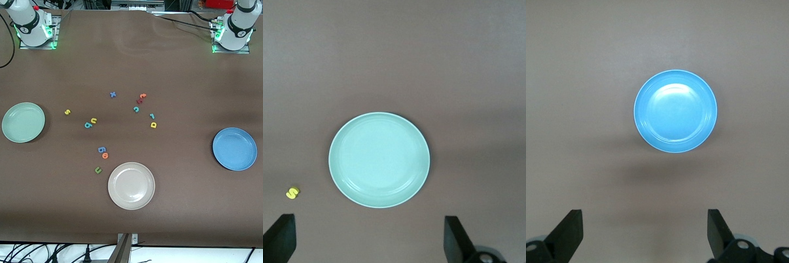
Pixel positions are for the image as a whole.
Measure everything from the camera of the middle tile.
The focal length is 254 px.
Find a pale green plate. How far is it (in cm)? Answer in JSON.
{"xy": [378, 160], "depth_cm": 51.6}
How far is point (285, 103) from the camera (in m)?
0.494
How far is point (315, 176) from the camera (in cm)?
52.8
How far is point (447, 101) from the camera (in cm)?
49.2
